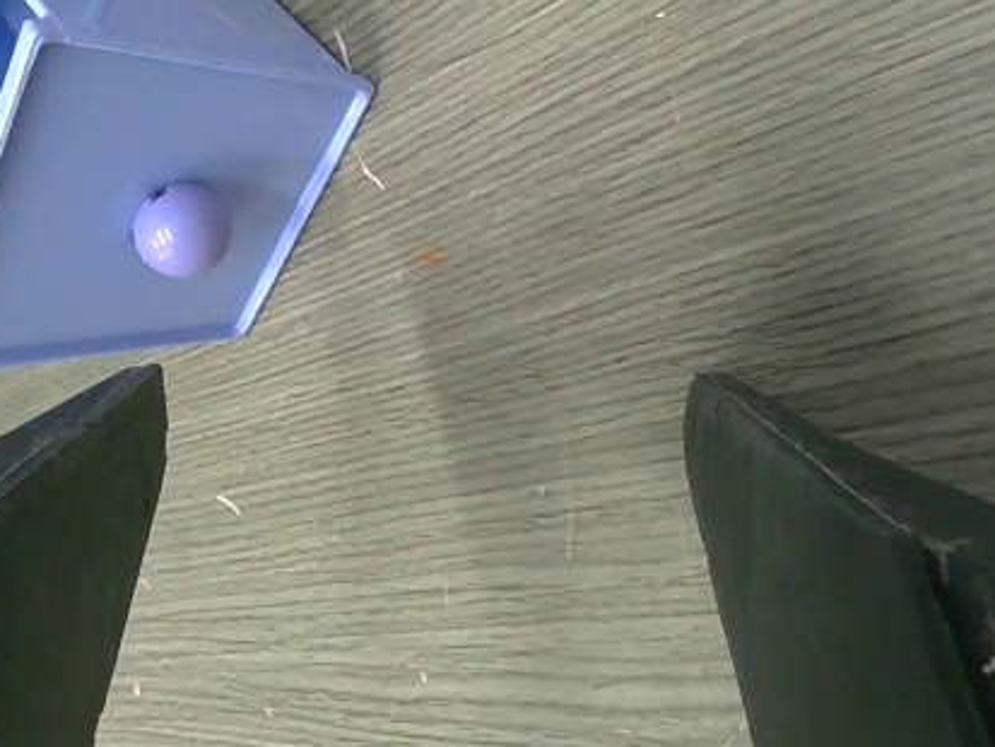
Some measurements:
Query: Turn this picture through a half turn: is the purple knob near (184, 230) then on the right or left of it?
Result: Right
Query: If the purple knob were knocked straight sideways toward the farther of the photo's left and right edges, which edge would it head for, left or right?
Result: Right
